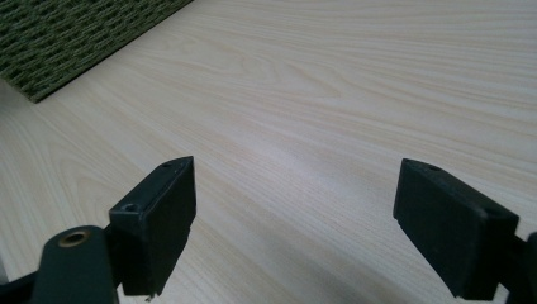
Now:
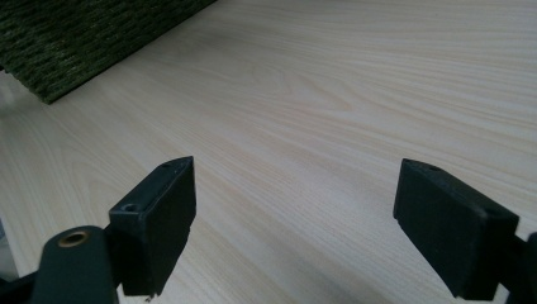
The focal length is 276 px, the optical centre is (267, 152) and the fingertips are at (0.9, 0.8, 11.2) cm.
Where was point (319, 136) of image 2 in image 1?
[309, 123]
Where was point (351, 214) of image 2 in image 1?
[341, 201]
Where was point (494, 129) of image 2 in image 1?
[484, 110]
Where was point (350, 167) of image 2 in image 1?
[340, 154]
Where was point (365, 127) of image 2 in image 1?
[355, 113]
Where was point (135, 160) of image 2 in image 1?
[124, 156]
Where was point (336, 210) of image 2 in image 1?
[326, 197]
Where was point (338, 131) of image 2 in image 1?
[328, 118]
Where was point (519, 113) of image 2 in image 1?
[510, 93]
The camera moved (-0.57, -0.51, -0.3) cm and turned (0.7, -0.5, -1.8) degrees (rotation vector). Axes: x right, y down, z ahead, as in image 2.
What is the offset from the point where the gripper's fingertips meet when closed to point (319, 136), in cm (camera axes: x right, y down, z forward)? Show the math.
Match in image 1: (309, 123)
Lens distortion: small
Corrected for the turn = (309, 123) rotated by (-0.7, 0.5, 1.8) degrees = (312, 128)
Parallax in y = 128 - 136 = -8 px, too small to triangulate
Depth by eye ≈ 20.2 cm
Right of the camera = (x - centre x) * depth / focal length = (319 - 267) * 20.2 / 276 = 3.8 cm
Down from the camera = (y - centre y) * depth / focal length = (136 - 152) * 20.2 / 276 = -1.2 cm
From the fingertips = (right, down, depth) - fingertips = (3.8, -1.2, 20.2) - (0.9, 0.8, 11.2) = (2.9, -2.0, 9.0) cm
Would the fingertips close on that exact spot? no
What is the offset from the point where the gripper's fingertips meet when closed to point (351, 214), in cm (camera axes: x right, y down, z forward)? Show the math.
Match in image 1: (341, 201)
Lens distortion: small
Corrected for the turn = (341, 201) rotated by (-0.7, 0.5, 1.8) degrees = (342, 207)
Parallax in x = 342 - 351 = -9 px, too small to triangulate
Depth by eye ≈ 15.8 cm
Right of the camera = (x - centre x) * depth / focal length = (351 - 267) * 15.8 / 276 = 4.8 cm
Down from the camera = (y - centre y) * depth / focal length = (214 - 152) * 15.8 / 276 = 3.5 cm
From the fingertips = (right, down, depth) - fingertips = (4.8, 3.5, 15.8) - (0.9, 0.8, 11.2) = (3.9, 2.7, 4.6) cm
Would the fingertips close on that exact spot? no
